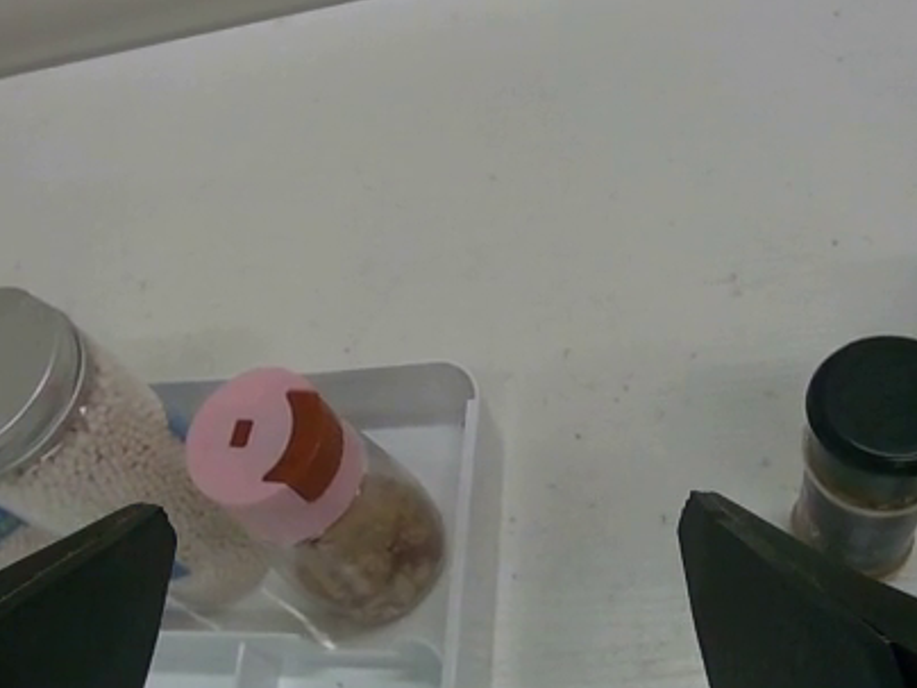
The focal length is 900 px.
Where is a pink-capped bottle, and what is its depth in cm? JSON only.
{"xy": [309, 487], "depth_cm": 26.7}
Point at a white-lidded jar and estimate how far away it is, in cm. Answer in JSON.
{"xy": [7, 400], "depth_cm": 24.6}
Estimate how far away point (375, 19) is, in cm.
53.2
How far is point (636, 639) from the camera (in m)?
0.32
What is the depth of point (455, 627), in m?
0.29
